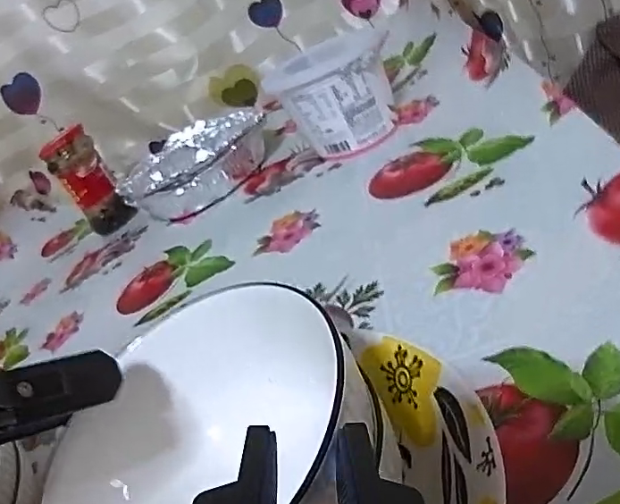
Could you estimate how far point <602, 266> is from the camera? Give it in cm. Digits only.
24.8

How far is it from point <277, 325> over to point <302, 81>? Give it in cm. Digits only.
30.8

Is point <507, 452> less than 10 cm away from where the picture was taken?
nope

